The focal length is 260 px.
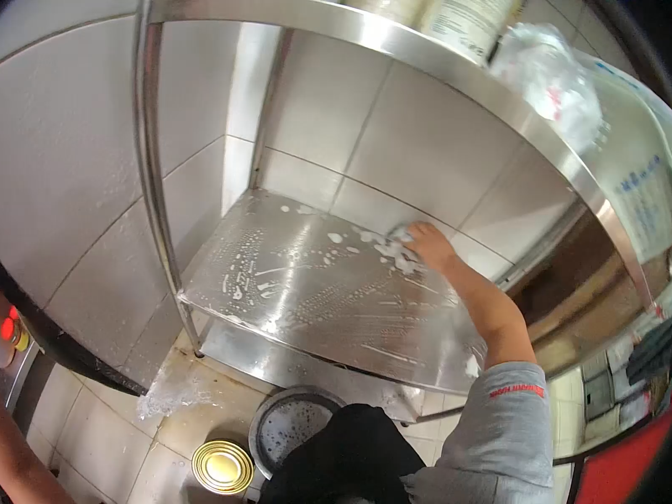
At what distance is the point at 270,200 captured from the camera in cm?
57.9

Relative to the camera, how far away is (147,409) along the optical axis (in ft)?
1.583

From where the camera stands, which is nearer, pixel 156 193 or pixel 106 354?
pixel 156 193

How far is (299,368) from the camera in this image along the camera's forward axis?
68.8 cm

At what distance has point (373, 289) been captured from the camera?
0.521m

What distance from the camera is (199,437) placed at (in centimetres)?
50.2

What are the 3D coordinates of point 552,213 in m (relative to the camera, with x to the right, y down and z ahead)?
(0.533, -0.096, 0.458)

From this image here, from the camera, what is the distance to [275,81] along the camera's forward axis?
0.393 m

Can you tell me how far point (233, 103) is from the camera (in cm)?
46.0

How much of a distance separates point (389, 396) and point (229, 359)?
503mm

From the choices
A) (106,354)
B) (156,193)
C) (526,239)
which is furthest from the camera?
(526,239)

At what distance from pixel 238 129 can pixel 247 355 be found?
58.7 cm

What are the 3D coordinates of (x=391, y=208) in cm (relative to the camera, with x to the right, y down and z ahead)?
(13.0, -10.1, 58.8)

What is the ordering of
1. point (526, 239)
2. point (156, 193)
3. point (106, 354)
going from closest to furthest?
1. point (156, 193)
2. point (106, 354)
3. point (526, 239)

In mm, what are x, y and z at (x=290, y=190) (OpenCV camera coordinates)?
(-108, -147, 601)

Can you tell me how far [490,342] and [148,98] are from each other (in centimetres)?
49.1

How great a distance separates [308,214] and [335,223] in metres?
0.066

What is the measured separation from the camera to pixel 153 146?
17.4 centimetres

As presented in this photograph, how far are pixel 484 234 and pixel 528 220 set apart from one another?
12.8 cm

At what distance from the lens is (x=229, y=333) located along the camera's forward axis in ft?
2.186

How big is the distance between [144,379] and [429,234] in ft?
2.673
